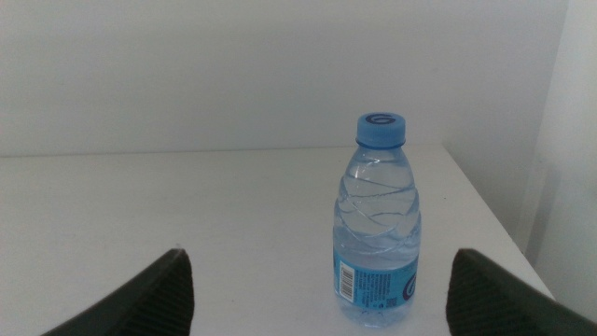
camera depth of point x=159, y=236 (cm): 44.7
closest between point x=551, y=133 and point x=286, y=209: point x=286, y=209
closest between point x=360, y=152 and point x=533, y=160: point x=360, y=152
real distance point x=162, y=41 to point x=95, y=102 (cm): 14.3
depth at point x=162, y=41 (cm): 57.7
